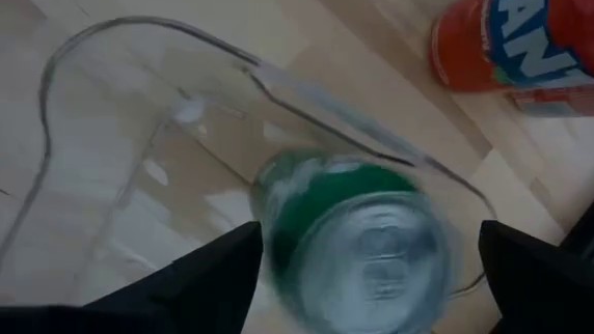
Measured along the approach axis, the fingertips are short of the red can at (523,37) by 2.7 inches.
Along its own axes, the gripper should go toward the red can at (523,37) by 3.0 inches to the right and 2.4 inches up.
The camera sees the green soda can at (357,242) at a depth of 3.9 inches.
